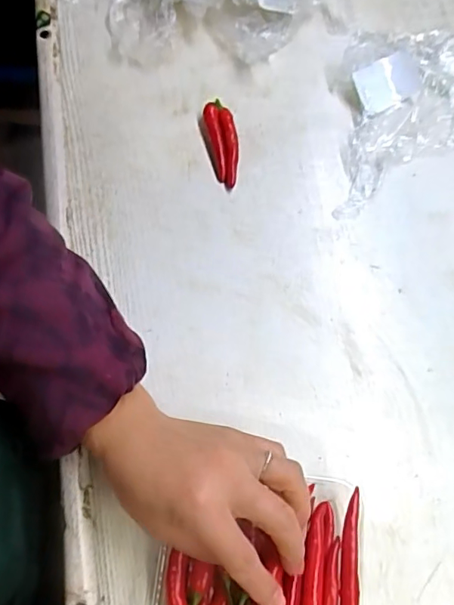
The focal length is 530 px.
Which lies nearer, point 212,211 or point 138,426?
point 138,426

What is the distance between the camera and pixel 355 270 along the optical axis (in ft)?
1.417

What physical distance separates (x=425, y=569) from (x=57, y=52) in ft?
1.699

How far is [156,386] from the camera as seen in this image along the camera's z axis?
0.381m

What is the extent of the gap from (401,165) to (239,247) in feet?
0.537

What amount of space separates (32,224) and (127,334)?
8.9cm

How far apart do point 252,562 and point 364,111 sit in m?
0.391

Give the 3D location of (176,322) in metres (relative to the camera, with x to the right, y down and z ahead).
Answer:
(-0.040, 0.017, 0.402)

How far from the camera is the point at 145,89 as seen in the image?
1.656 feet

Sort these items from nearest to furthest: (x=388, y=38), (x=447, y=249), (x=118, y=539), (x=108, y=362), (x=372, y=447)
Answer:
1. (x=108, y=362)
2. (x=118, y=539)
3. (x=372, y=447)
4. (x=447, y=249)
5. (x=388, y=38)

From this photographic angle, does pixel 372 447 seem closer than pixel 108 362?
No

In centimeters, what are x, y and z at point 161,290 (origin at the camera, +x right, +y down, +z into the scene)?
(-5.3, -0.7, 41.3)

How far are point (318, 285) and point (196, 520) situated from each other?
0.723 ft

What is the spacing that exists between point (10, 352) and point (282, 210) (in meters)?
0.255

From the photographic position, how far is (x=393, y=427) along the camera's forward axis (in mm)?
381

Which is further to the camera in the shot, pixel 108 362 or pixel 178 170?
pixel 178 170

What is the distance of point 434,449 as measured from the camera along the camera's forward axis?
37.7 centimetres

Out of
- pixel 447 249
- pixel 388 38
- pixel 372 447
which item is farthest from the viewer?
pixel 388 38

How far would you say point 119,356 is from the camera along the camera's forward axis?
30.7cm

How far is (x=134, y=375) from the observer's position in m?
0.307

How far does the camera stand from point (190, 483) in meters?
0.276

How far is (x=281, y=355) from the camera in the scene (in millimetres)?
396

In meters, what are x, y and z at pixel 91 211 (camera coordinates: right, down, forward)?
(-0.114, -0.072, 0.440)
